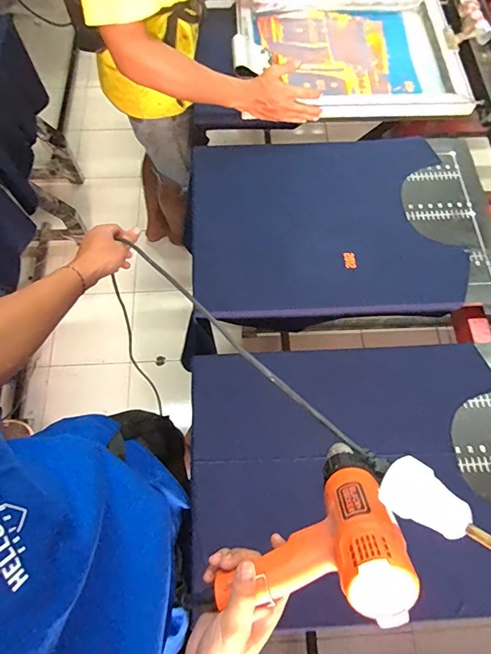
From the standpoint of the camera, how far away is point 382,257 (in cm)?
79.5

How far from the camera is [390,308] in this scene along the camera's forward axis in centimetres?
75.6

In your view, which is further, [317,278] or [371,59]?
[371,59]

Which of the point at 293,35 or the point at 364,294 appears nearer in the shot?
the point at 364,294

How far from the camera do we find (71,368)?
1.68 m

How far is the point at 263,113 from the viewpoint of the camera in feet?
2.94

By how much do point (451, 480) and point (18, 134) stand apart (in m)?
1.32

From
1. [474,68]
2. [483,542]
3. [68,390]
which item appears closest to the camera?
[483,542]

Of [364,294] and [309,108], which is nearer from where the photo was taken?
[364,294]

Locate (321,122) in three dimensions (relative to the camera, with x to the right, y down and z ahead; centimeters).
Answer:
(17.6, -47.4, 94.6)

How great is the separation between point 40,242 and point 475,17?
1739 millimetres

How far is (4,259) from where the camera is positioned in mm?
1202

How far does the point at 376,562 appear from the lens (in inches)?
13.18

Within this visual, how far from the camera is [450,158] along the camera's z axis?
90.0 cm

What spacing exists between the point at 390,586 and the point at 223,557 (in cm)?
15.8

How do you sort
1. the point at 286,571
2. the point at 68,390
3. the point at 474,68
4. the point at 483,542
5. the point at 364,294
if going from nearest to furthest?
the point at 483,542 < the point at 286,571 < the point at 364,294 < the point at 474,68 < the point at 68,390

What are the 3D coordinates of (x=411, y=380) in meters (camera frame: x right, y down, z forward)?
(0.280, 0.090, 0.689)

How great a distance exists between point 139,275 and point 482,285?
1.36 metres

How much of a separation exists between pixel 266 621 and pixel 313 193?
2.341 ft

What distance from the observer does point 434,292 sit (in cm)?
76.3

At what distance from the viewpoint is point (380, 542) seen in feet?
1.17

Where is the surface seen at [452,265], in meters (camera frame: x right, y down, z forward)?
(0.400, -0.119, 0.790)

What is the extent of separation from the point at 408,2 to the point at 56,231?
1.55 m
